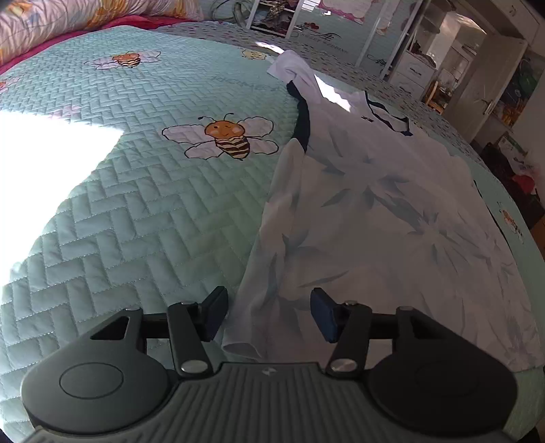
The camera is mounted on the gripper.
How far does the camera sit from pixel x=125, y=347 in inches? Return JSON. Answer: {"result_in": 2.4}
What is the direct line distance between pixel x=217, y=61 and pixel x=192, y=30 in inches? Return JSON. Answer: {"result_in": 23.3}
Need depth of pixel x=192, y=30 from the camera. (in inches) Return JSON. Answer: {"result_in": 31.8}
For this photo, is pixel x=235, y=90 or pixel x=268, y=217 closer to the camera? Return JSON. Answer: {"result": "pixel x=268, y=217"}
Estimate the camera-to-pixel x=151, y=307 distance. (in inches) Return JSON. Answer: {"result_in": 5.5}
